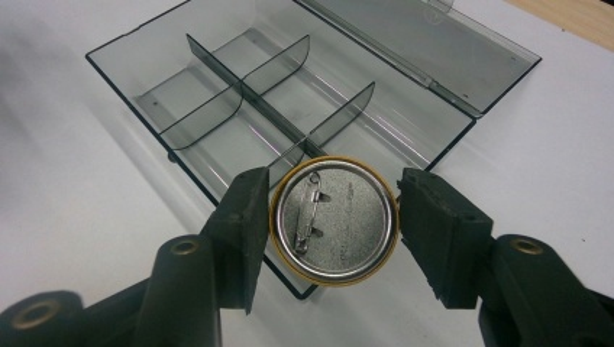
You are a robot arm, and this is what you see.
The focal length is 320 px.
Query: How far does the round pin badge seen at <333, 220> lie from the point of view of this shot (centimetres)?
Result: The round pin badge seen at <333, 220> sits about 9.7 cm away.
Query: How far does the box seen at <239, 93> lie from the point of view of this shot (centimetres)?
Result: The box seen at <239, 93> sits about 20.1 cm away.
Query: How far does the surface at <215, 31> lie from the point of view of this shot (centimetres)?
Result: The surface at <215, 31> sits about 25.2 cm away.
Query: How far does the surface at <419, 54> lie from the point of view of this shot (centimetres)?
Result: The surface at <419, 54> sits about 23.5 cm away.
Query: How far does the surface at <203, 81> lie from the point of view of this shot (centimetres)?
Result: The surface at <203, 81> sits about 22.5 cm away.
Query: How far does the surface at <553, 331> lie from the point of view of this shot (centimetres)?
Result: The surface at <553, 331> sits about 4.7 cm away.
